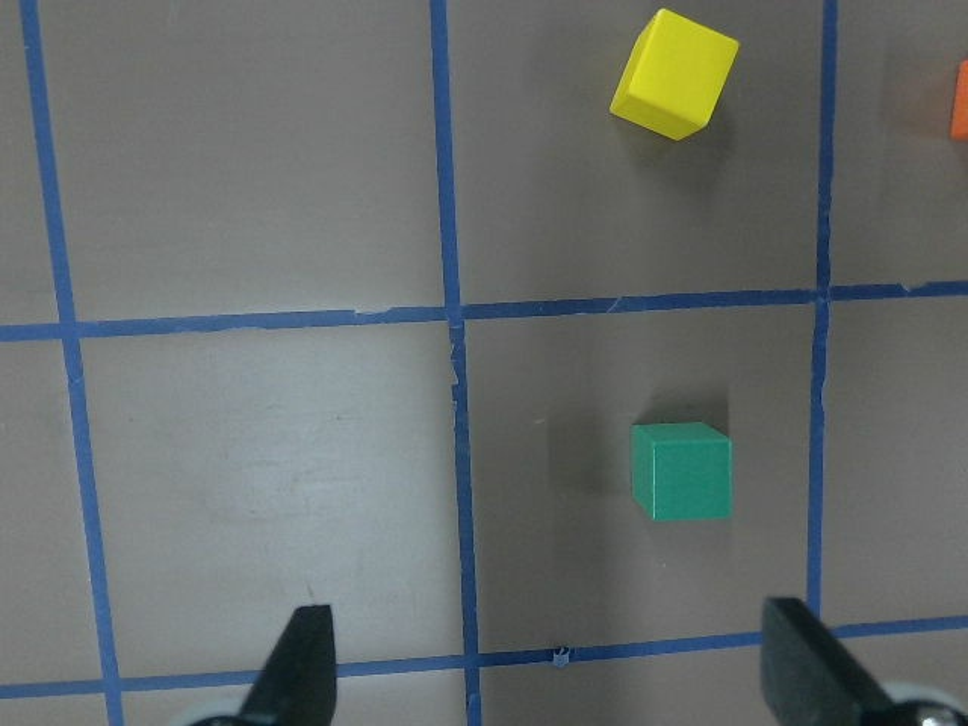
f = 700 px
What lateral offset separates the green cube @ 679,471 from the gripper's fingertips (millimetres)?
Right 99mm.
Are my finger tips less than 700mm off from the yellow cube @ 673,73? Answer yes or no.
Yes.
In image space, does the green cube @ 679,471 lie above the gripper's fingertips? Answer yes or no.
Yes.
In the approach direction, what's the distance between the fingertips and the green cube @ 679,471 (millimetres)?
254mm.
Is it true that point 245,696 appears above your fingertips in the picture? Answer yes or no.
No.
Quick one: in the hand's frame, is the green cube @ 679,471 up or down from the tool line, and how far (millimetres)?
Down 34mm.
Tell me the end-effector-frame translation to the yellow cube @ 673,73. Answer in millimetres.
Right 88mm; up 192mm; forward 250mm.
